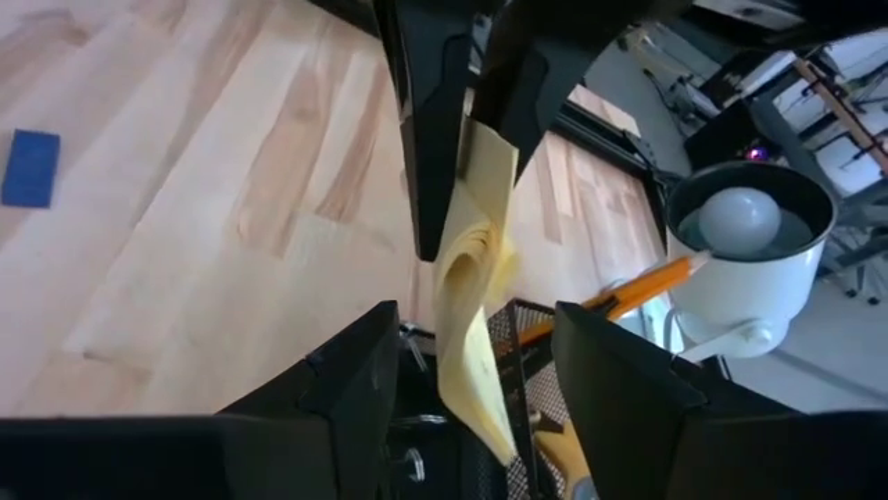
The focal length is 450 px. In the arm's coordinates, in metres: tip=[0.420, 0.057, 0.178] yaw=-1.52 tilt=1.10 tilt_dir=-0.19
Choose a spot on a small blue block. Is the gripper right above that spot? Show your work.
Small blue block: at (29, 179)
Spot straight below the gripper: (303, 482)
Error right in the image ≈ -0.187 m
Error up in the image ≈ 0.135 m
Image right, in the arm's axes = (cos(yaw), sin(yaw)) = (cos(-1.52), sin(-1.52)) = (0.051, -0.999)
Image up, in the arm's axes = (-sin(yaw), cos(yaw)) = (0.999, 0.051)
Move = error right * image right + error up * image up = -0.187 * (0.051, -0.999) + 0.135 * (0.999, 0.051) = (0.125, 0.194) m
Goal = tip + move = (0.420, 0.057) + (0.125, 0.194) = (0.545, 0.251) m
Distance to move = sqrt(0.125^2 + 0.194^2) = 0.231 m
Lined up (within 0.02 m)? 0.231 >= 0.02, so no
